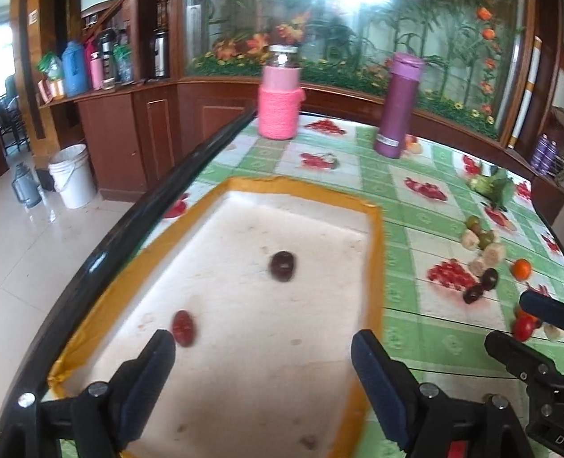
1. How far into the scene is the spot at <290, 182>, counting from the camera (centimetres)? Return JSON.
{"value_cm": 30.9}
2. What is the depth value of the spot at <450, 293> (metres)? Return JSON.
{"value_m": 0.259}
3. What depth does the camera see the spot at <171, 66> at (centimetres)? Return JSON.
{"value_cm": 116.0}
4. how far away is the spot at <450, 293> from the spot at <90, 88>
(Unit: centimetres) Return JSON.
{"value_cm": 180.8}
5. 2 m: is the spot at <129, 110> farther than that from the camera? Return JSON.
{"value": false}
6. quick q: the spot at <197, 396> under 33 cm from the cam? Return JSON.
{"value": true}
